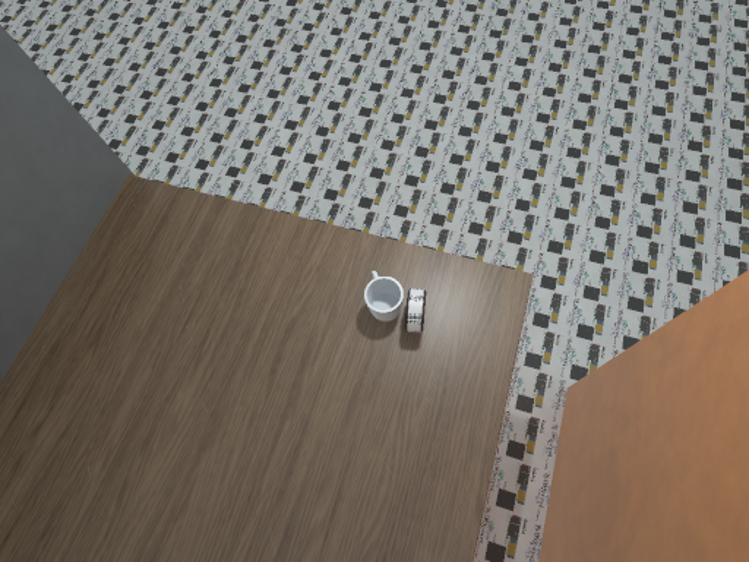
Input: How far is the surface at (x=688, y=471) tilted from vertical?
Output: 0°.
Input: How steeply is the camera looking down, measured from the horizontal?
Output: 66°.
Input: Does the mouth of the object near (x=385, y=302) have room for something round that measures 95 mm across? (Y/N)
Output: N.
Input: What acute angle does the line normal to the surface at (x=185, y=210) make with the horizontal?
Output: 90°.
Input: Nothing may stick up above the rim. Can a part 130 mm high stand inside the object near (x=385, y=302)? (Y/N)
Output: N.
